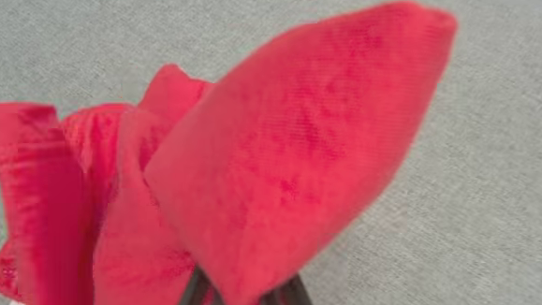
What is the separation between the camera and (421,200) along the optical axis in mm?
249

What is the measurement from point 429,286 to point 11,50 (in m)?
0.30

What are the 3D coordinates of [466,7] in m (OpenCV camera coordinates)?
(0.129, -0.096, 0.332)

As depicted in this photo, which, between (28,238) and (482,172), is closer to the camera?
(28,238)

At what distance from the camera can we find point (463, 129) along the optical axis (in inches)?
10.75

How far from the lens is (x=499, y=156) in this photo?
26.4 cm

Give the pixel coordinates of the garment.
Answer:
(285, 153)

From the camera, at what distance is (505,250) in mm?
235

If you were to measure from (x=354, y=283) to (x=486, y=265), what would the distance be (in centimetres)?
6.5

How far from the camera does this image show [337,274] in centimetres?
22.8

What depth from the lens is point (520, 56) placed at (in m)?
0.31

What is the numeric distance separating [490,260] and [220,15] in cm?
22.0

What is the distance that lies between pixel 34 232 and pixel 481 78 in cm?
26.4

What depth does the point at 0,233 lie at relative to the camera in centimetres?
24.6

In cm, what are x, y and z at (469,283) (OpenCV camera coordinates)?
(9.6, 6.4, 22.6)

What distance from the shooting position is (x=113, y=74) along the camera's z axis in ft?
0.97
